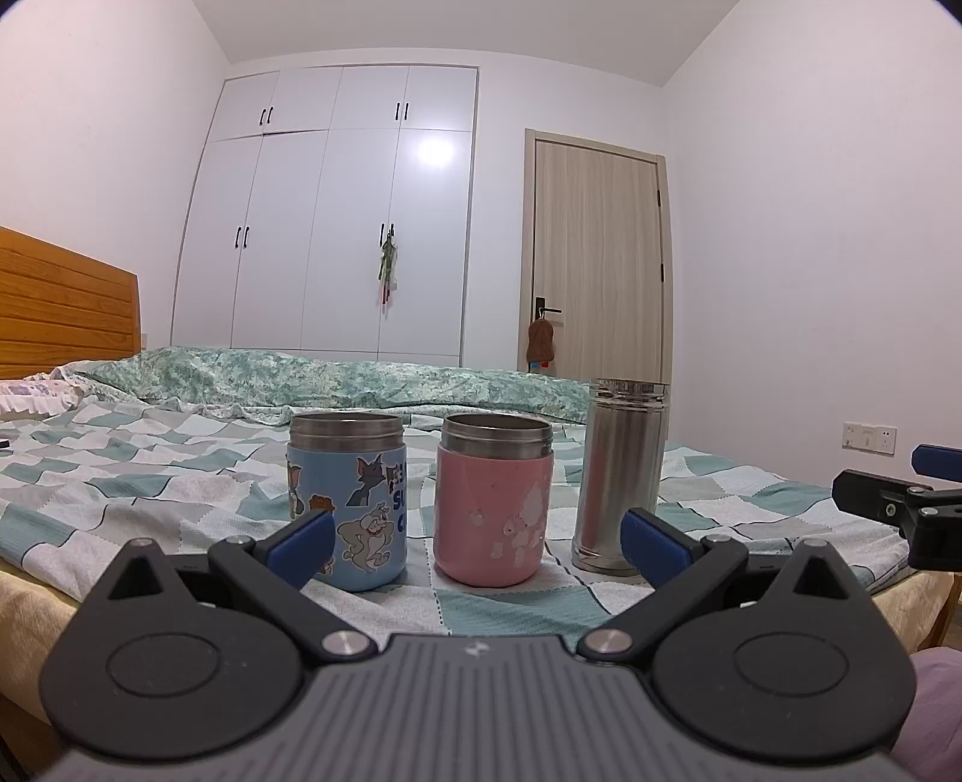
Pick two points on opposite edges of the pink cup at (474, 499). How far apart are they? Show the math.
Actual span ≈ 7.8 cm
Endpoints: (434, 497), (549, 503)
Span in pixels = sqrt((549 - 434)^2 + (503 - 497)^2) = 115 px
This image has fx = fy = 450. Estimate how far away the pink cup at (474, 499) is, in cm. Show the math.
Distance = focal length * actual span / span in pixels = 450 * 7.8 / 115 = 30.5 cm
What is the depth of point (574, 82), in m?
2.333
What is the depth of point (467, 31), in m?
2.071
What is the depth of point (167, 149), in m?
1.749
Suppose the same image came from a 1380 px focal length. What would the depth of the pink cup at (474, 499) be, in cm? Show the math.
Distance = focal length * actual span / span in pixels = 1380 * 7.8 / 115 = 93.6 cm
